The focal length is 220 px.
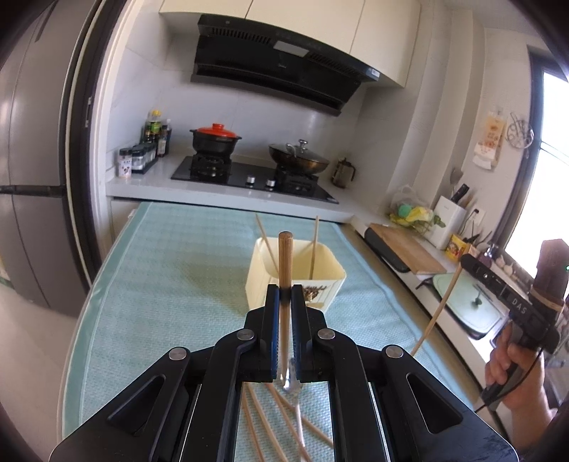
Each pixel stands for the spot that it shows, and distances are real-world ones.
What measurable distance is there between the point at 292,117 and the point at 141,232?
106.9cm

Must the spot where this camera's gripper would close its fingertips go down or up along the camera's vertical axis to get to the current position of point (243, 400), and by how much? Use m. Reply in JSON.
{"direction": "down", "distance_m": 0.210}

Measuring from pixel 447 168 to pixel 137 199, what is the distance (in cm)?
139.1

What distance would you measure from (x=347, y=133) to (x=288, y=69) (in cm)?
61.0

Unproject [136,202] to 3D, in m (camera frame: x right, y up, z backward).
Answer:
(-0.532, 0.119, -0.667)

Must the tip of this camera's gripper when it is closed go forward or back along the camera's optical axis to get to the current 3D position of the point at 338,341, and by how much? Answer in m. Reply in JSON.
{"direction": "back", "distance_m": 0.062}

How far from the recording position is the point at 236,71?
0.866 m

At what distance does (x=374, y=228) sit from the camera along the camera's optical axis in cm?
81.8

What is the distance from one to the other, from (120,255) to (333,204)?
0.853m

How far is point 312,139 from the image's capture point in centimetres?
129.0

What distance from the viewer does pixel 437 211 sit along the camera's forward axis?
912 millimetres

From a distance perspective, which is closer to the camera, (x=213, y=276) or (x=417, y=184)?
(x=213, y=276)

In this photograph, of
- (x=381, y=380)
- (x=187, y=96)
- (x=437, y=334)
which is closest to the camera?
(x=381, y=380)

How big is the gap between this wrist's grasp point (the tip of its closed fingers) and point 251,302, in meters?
0.306

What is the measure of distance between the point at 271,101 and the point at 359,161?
0.642 m

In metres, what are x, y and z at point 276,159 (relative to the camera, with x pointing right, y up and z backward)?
(-0.032, 0.363, -1.013)

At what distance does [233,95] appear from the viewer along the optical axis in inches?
40.63

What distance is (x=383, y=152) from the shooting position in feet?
3.475

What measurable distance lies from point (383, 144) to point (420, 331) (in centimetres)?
98.3

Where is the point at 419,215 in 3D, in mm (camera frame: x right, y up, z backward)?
(639, 95, -886)

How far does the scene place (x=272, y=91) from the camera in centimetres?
100.2

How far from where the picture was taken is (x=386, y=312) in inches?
20.41

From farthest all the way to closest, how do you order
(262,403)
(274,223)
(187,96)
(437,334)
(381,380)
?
1. (187,96)
2. (274,223)
3. (437,334)
4. (262,403)
5. (381,380)

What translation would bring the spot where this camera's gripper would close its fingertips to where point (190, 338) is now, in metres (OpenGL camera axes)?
(-0.158, -0.144, -0.195)

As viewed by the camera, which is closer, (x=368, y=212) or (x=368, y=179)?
(x=368, y=212)

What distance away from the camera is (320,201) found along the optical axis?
97.4 cm

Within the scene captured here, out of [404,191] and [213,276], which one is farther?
[404,191]
